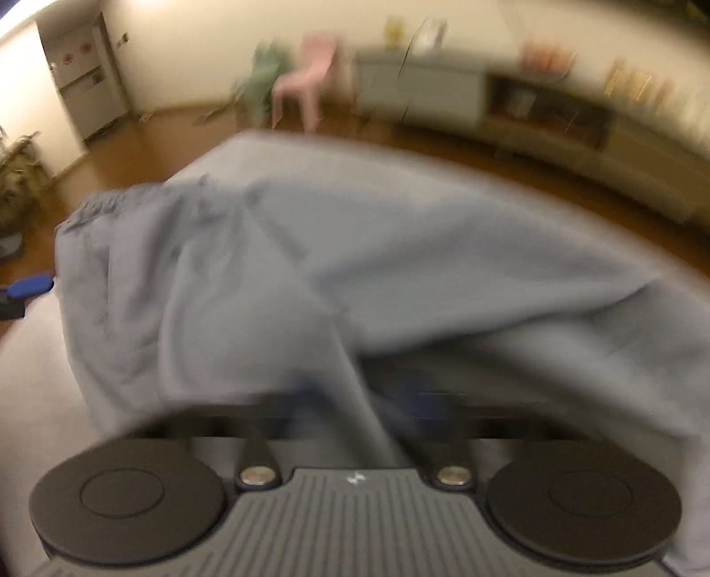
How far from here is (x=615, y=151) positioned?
79.3cm

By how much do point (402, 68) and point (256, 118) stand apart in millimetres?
1386

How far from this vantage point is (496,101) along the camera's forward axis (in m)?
1.10

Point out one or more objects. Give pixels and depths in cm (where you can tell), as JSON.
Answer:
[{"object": "trousers", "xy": [355, 275]}, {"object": "pink chair", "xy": [306, 80], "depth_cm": 170.4}, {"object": "gathered waistband", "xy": [116, 199]}]

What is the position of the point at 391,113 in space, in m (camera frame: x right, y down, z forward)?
(0.165, -0.905, 1.359)

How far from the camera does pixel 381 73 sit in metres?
1.22

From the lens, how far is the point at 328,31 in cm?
150.3

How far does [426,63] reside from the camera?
1.07 m

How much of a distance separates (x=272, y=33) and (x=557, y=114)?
190.9cm

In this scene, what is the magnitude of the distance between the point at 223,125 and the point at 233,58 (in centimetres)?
60.8

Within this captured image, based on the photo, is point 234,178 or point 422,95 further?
point 422,95

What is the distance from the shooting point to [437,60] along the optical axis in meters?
1.06

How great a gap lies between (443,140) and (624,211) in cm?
92.1

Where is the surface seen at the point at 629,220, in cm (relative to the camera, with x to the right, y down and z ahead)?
(109.0, -35.1, 96.2)

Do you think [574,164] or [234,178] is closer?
[234,178]

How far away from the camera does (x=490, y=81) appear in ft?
3.24

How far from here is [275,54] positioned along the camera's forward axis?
5.878 ft
